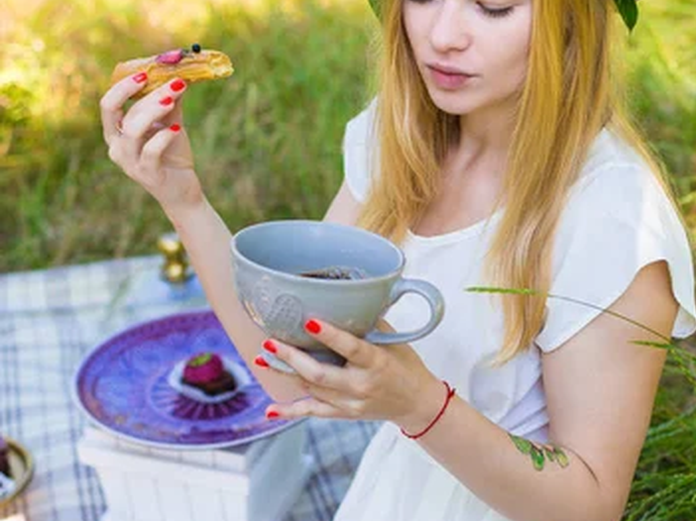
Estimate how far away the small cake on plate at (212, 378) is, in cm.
250.0
